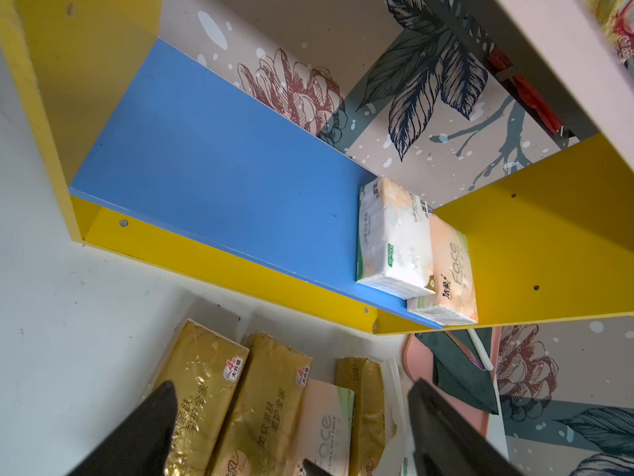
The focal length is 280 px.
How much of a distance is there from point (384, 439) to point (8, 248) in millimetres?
504

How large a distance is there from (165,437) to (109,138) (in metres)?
0.26

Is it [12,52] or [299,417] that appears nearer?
[12,52]

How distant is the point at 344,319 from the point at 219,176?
0.33 meters

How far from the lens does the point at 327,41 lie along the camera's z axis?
1.656 ft

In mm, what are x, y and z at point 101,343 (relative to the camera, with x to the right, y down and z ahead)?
(-250, 114, 302)

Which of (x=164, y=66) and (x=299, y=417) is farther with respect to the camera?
(x=299, y=417)

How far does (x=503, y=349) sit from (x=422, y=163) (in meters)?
0.54

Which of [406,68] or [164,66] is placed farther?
[406,68]

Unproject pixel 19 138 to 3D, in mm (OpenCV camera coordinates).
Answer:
(-367, -114, 309)

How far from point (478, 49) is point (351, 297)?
32.4 cm

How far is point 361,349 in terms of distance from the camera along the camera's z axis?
518mm

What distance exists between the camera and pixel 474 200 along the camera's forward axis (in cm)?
46.4

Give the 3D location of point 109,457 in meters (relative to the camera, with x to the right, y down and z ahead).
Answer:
(-0.048, 0.048, 0.061)

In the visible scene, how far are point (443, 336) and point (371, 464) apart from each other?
35.8 centimetres

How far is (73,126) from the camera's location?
0.18 m

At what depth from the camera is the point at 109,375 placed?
0.978 ft

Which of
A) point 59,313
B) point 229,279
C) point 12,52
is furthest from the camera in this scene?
point 229,279

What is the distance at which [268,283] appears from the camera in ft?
1.44

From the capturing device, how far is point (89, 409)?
0.28m

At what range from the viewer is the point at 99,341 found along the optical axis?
301 millimetres

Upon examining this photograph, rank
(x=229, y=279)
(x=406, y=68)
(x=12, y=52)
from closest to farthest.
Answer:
(x=12, y=52)
(x=229, y=279)
(x=406, y=68)

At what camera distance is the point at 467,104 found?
0.60 m
